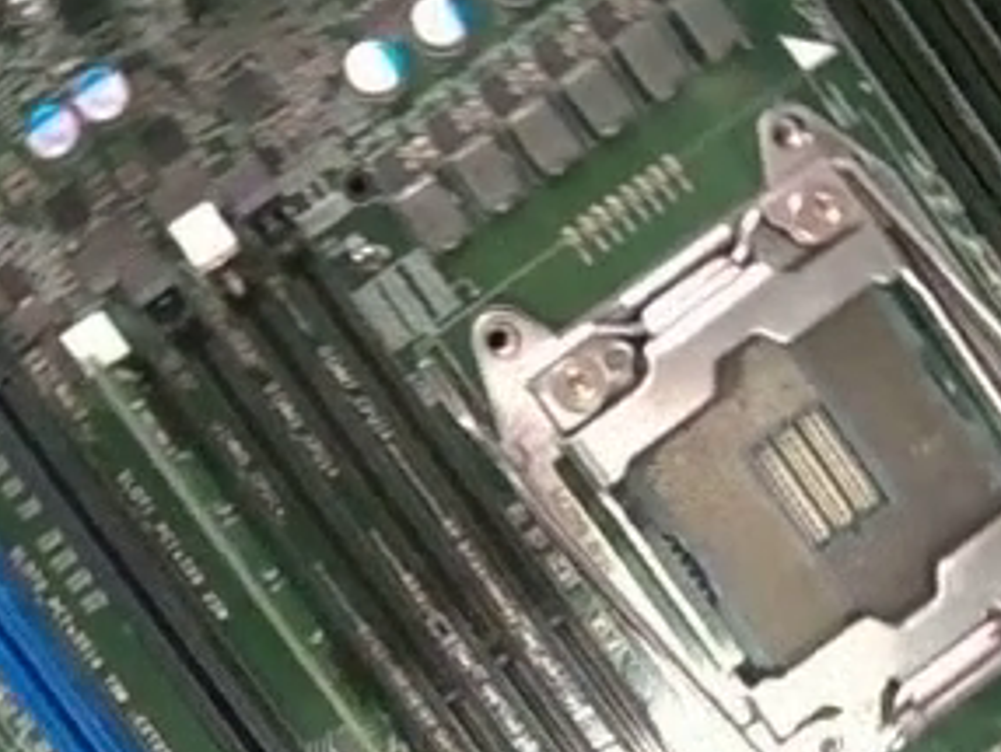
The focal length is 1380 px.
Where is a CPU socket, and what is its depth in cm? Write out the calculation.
Location: (799, 452)
Edges: (669, 259), (983, 684)
Size in the image = √((983 − 669)² + (684 − 259)²) = 528 px
Actual size ≈ 8.4 cm
Depth = focal length × actual size / size in the image = 1380 × 8.4 / 528 = 22.0 cm
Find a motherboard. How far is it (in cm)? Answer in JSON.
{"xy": [558, 236], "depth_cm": 22.0}
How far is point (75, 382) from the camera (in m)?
0.218
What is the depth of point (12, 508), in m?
0.219
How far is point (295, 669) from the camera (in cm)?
22.1
